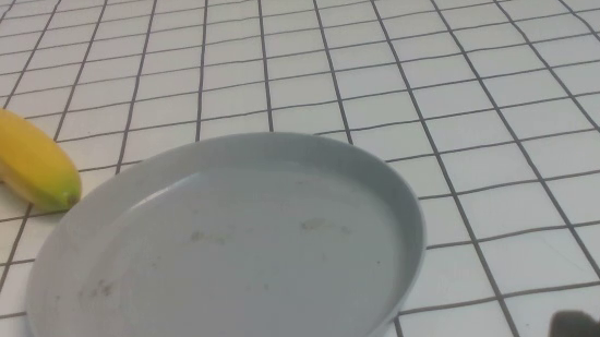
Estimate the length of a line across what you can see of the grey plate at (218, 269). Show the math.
Actual size ≈ 19.0 cm
Edges: (29, 324), (424, 226)
Size in the image = √((424 − 29)² + (324 − 226)²) = 407 px
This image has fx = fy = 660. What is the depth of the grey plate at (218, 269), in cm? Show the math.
Distance from the camera = focal length × actual size / size in the image = 660 × 19.0 / 407 = 30.8 cm
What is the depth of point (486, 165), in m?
0.392
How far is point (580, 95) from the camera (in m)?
0.439
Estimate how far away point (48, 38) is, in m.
0.596
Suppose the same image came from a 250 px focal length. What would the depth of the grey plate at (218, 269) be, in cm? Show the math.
Distance from the camera = focal length × actual size / size in the image = 250 × 19.0 / 407 = 11.7 cm
